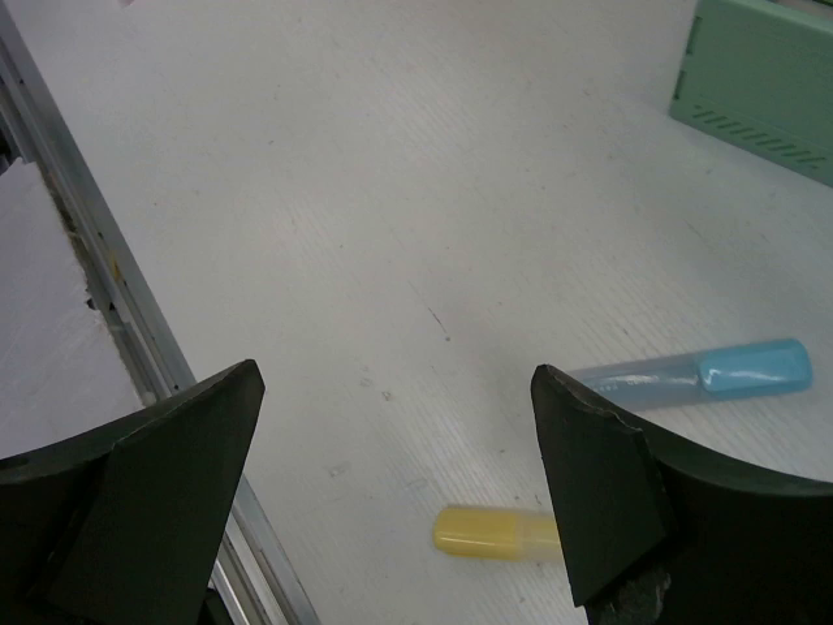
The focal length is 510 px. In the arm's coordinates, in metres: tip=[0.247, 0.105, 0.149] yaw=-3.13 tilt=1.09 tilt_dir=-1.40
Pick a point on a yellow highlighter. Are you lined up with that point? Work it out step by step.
Yellow highlighter: pixel (470, 533)
Spot straight below the gripper: (480, 392)
Offset right in the picture: about -0.003 m
Offset up in the picture: about -0.069 m
Picture right, in the arm's axes = (cos(yaw), sin(yaw)) = (cos(-3.13), sin(-3.13)) = (-1.000, -0.012)
Picture up, in the arm's axes = (-sin(yaw), cos(yaw)) = (0.012, -1.000)
Move = offset right * picture right + offset up * picture up = -0.003 * (-1.000, -0.012) + (-0.069) * (0.012, -1.000) = (0.002, 0.069) m
Goal = tip + move = (0.247, 0.105) + (0.002, 0.069) = (0.249, 0.174) m
Length of the move = sqrt(0.002^2 + 0.069^2) = 0.069 m
Lined up (within 0.02 m)? 0.069 >= 0.02, so no
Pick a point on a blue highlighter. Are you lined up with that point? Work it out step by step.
Blue highlighter: pixel (773, 367)
Spot straight below the gripper: (480, 392)
Offset right in the picture: about 0.133 m
Offset up in the picture: about 0.008 m
Picture right, in the arm's axes = (cos(yaw), sin(yaw)) = (cos(-3.13), sin(-3.13)) = (-1.000, -0.012)
Picture up, in the arm's axes = (-sin(yaw), cos(yaw)) = (0.012, -1.000)
Move = offset right * picture right + offset up * picture up = 0.133 * (-1.000, -0.012) + 0.008 * (0.012, -1.000) = (-0.133, -0.010) m
Goal = tip + move = (0.247, 0.105) + (-0.133, -0.010) = (0.114, 0.095) m
Length of the move = sqrt((-0.133)^2 + (-0.010)^2) = 0.133 m
Lined up (within 0.02 m)? 0.133 >= 0.02, so no
